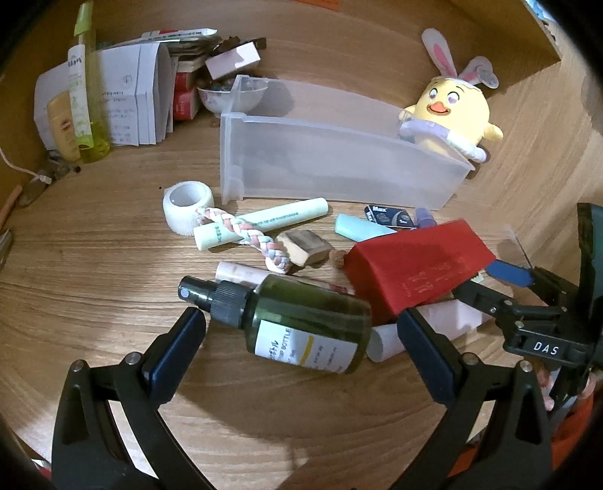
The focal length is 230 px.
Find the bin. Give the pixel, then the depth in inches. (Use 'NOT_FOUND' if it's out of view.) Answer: (339,166), 7.2 inches
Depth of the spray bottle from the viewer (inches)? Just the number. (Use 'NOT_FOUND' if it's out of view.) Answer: 3.7
